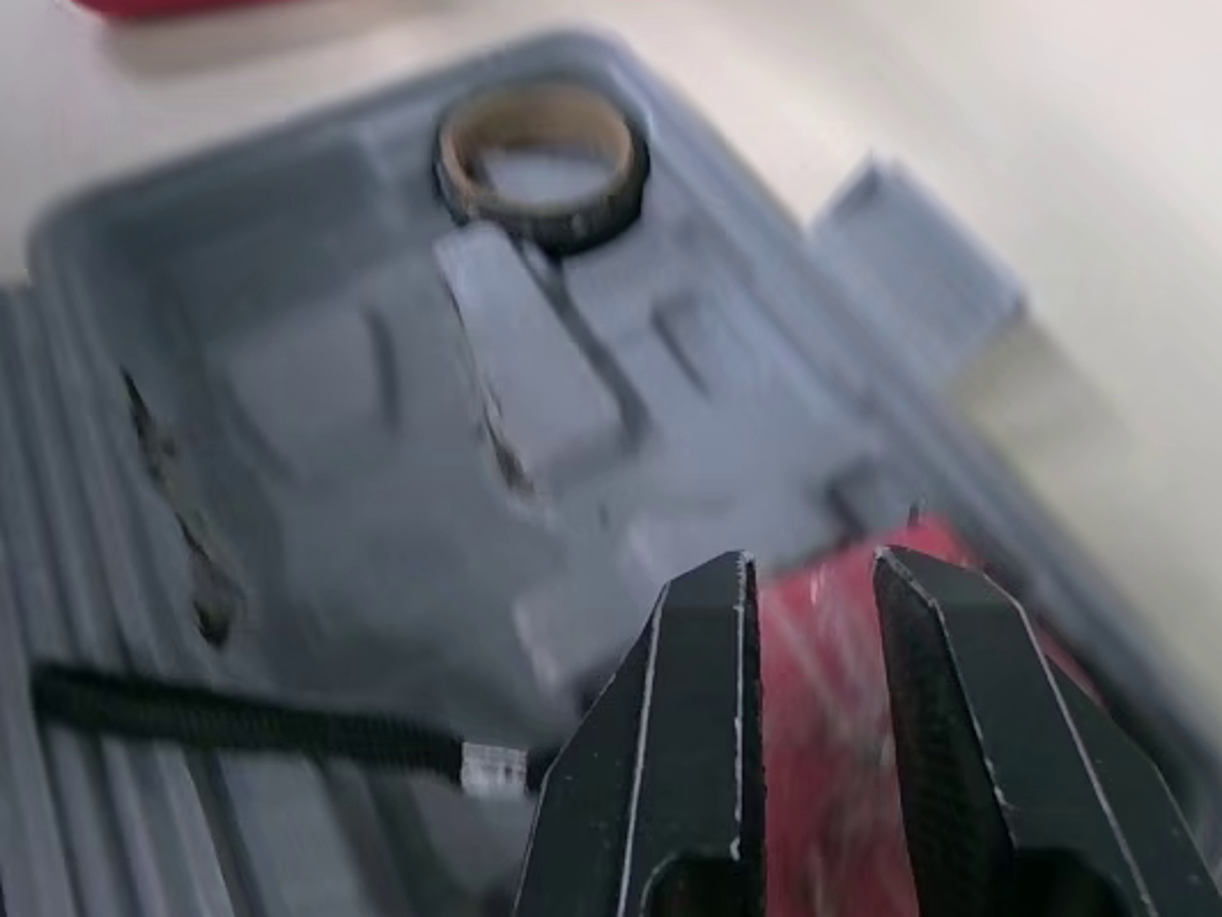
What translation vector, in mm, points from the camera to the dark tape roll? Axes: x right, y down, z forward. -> (-32, -84, 184)
